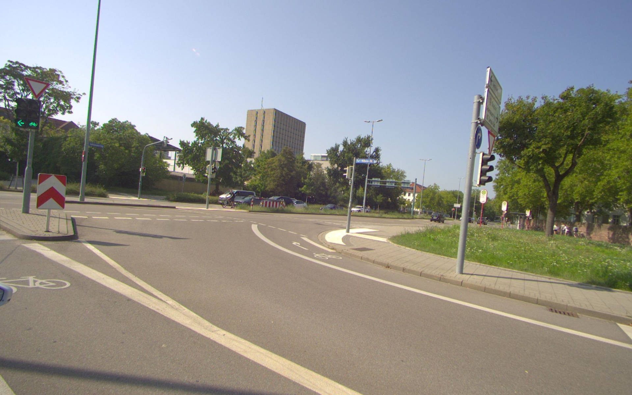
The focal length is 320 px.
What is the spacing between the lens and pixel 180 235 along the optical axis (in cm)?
990

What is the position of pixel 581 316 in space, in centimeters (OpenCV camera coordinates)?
(514, 207, 634)

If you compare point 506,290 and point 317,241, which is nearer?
point 506,290

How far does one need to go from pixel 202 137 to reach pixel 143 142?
45.4ft

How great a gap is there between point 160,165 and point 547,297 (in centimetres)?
4432

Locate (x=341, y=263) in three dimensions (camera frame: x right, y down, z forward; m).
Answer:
(0.66, 1.50, 8.88)

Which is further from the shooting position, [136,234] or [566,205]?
[566,205]

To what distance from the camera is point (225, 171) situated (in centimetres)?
4751

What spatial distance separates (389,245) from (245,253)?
252 inches

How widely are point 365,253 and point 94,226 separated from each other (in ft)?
27.0

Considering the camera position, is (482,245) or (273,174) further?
(273,174)

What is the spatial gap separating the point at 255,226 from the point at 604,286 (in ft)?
39.1

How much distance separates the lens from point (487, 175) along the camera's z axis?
8.51 meters

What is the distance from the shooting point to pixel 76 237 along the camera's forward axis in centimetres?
781

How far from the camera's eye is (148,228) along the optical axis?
34.8 ft

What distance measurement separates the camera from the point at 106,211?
1435cm

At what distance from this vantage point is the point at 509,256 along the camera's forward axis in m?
11.1

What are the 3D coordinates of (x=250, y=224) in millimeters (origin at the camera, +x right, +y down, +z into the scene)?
(-3048, 811, 14673)

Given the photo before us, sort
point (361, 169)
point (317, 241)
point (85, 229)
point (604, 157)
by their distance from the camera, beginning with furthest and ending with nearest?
1. point (361, 169)
2. point (604, 157)
3. point (317, 241)
4. point (85, 229)

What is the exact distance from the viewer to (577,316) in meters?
6.24

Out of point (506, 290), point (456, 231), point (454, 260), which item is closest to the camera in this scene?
point (506, 290)

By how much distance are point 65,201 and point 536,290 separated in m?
11.2

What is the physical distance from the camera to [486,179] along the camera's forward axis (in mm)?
8346
